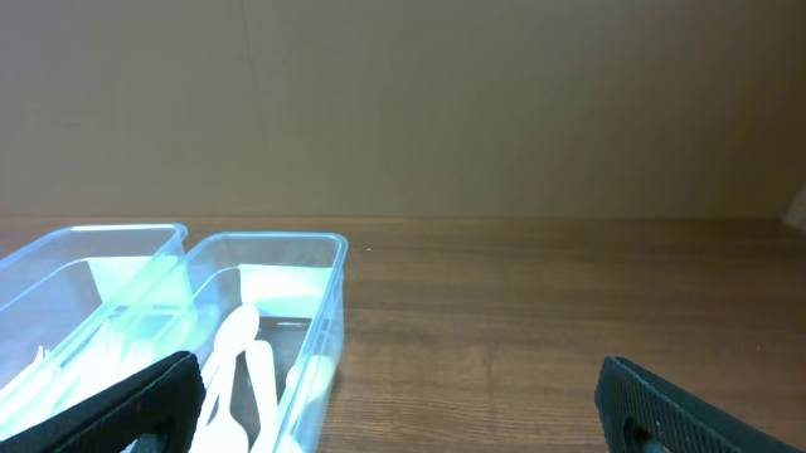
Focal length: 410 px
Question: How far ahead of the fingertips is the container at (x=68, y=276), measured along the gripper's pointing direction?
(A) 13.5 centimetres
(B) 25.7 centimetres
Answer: B

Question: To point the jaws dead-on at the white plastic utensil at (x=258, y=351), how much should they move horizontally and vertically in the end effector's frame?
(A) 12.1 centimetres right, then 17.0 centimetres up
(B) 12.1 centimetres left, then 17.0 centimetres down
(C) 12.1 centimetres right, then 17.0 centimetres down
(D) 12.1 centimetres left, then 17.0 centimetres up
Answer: B

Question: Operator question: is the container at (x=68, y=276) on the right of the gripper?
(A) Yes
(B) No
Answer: B

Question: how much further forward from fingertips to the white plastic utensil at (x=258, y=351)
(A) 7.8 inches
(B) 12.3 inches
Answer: A

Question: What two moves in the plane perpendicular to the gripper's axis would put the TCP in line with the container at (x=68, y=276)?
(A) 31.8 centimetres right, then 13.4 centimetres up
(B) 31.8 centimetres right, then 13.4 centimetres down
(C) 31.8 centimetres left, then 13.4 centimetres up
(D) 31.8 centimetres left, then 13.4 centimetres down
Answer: D

